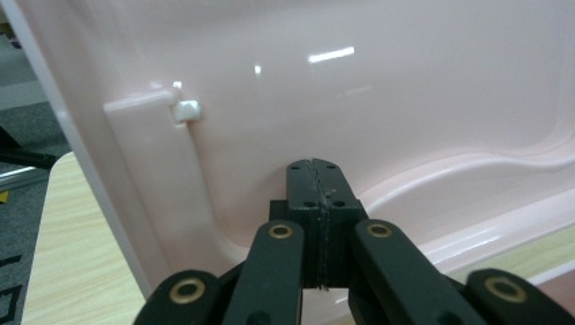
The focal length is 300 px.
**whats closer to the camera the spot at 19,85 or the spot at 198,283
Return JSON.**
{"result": "spot at 198,283"}

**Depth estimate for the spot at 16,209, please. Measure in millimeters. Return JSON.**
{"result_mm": 1023}

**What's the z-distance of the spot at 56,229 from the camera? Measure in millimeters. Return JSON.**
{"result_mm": 276}

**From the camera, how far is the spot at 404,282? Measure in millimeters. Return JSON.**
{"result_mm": 54}

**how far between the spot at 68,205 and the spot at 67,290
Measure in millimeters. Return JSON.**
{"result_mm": 89}

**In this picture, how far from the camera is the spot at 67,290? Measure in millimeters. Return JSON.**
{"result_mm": 241}

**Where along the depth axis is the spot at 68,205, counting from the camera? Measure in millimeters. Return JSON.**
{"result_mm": 292}

